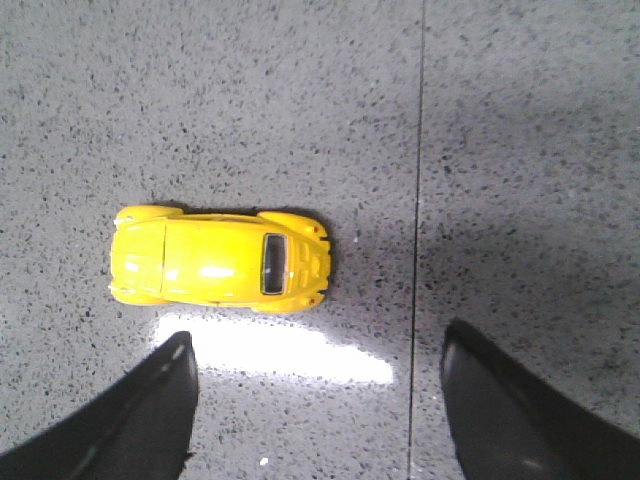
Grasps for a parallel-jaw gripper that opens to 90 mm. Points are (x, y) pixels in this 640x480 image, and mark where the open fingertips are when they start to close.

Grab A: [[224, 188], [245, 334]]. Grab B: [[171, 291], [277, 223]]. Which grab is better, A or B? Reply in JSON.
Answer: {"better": "A", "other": "too_narrow"}

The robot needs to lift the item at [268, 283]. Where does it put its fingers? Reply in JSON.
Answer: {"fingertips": [[220, 323], [227, 193]]}

